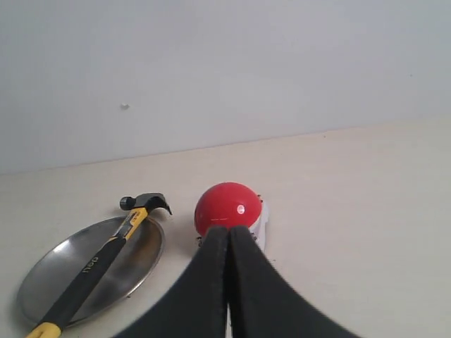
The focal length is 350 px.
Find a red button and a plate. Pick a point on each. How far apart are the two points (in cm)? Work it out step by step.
Red button: at (227, 208), depth ≈ 42.4 cm
Plate: at (53, 271), depth ≈ 50.4 cm
Offset in the image plane ≈ 27.0 cm
Depth offset = 50.4 - 42.4 = 8.0 cm
Straight-line distance = sqrt(offset in the image plane^2 + depth offset^2) = sqrt(27.0^2 + 8.0^2) = 28.2 cm
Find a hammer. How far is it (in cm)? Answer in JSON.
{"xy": [91, 274], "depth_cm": 43.4}
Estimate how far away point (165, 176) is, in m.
0.69
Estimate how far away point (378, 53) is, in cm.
59.5
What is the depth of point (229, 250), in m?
0.10
